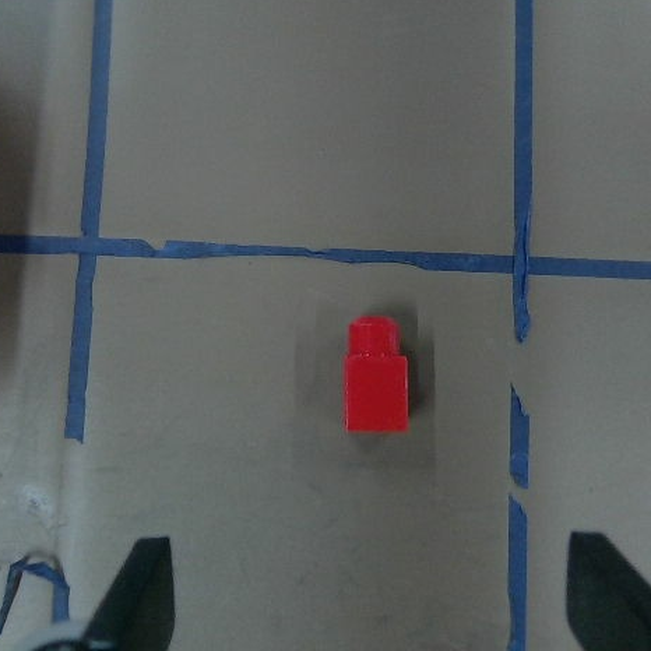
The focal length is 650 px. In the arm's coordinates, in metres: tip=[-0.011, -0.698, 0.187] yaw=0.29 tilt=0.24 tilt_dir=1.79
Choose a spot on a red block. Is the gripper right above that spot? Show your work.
Red block: pixel (376, 370)
Spot straight below the gripper: (337, 469)
Offset right in the image ≈ 0.018 m
Offset up in the image ≈ 0.051 m
Image right, in the arm's axes = (cos(yaw), sin(yaw)) = (cos(0.29), sin(0.29)) = (0.958, 0.286)
Image up, in the arm's axes = (-sin(yaw), cos(yaw)) = (-0.286, 0.958)
Move = offset right × image right + offset up × image up = 0.018 × (0.958, 0.286) + 0.051 × (-0.286, 0.958) = (0.003, 0.054) m
Target = tip + move = (-0.011, -0.698) + (0.003, 0.054) = (-0.008, -0.644) m
Distance to move = √(0.003² + 0.054²) = 0.054 m
Lined up (within 0.02 m)? 0.054 ≥ 0.02, so no
